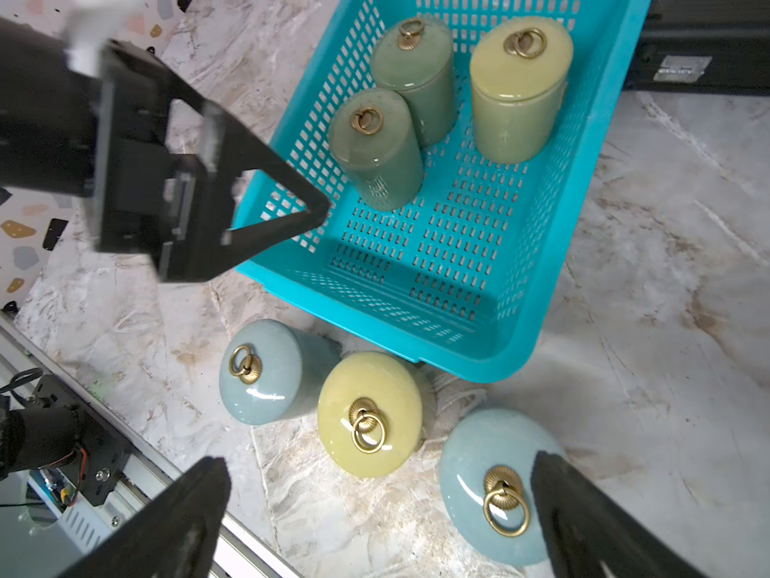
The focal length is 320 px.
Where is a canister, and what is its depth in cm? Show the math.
Position in the image: (521, 57)
Endpoints: (471, 79), (563, 98)
Size in the image = √((563 − 471)² + (98 − 79)²) = 94 px
Real size ≈ 7.6 cm
Distance from the camera = focal length × real size ÷ size in the image = 320 × 7.6 ÷ 94 = 25.9 cm
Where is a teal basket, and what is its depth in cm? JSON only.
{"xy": [435, 278], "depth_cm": 32.9}
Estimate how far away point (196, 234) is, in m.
0.134
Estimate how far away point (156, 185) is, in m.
0.130
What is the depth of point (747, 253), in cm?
26.2
